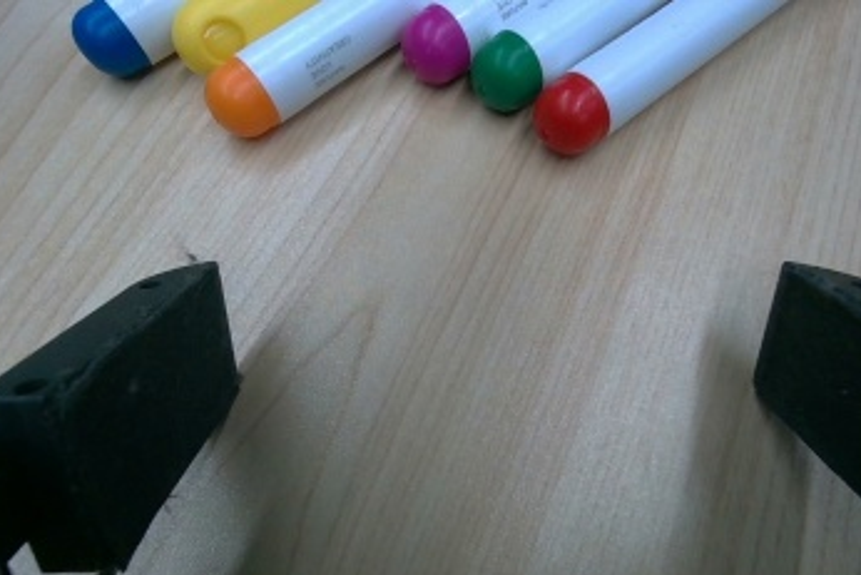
Input: Looking at the picture, what's the actual width of the green-capped marker at (503, 70) in centimeters?
Output: roughly 1.4 centimetres
Input: Now find how far the green-capped marker at (503, 70) is from the purple marker at (454, 28). In centimeters, please.
Output: roughly 1.4 centimetres
